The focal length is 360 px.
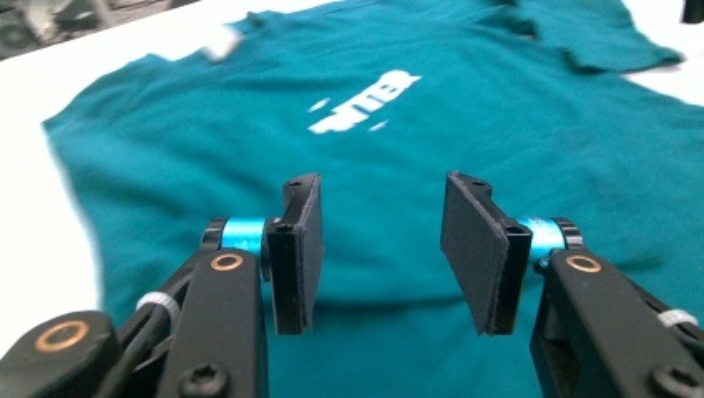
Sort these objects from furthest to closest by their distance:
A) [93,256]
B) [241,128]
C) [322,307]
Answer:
[241,128] → [93,256] → [322,307]

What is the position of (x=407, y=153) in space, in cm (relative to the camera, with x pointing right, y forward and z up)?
(3.7, 23.0, 2.9)

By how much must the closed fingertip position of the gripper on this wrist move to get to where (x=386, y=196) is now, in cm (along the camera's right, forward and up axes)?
(1.0, 9.3, 0.8)

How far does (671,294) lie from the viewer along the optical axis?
168 mm

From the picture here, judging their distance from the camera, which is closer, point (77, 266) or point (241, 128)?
point (77, 266)

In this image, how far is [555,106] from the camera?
0.265 m

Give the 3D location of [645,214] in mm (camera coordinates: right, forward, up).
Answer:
(166, 201, -9)

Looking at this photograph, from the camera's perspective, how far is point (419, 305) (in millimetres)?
165

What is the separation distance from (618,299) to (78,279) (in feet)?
0.713

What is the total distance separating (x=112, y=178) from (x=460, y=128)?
21.8cm

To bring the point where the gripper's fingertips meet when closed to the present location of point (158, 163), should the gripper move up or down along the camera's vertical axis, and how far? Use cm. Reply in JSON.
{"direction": "up", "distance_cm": 2.7}

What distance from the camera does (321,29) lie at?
1.099 feet

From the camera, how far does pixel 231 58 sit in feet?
0.953

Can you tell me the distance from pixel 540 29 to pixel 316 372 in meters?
0.353

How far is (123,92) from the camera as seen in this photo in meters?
0.262

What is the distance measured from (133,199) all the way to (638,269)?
0.866ft

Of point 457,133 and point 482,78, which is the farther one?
point 482,78

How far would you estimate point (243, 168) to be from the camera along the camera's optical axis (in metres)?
0.207

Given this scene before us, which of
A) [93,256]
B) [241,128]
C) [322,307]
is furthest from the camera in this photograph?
[241,128]

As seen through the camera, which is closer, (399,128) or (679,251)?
(679,251)

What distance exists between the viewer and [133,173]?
20.3cm

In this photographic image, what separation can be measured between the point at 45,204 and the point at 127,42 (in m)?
0.211

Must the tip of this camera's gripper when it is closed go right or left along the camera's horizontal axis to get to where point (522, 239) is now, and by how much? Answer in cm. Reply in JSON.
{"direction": "right", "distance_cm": 2.6}

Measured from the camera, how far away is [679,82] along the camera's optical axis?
298 millimetres

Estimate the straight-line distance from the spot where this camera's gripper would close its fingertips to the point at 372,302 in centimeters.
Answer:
6.7

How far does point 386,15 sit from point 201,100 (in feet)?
0.678

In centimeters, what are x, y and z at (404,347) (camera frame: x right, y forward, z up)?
(2.3, 15.4, -6.4)
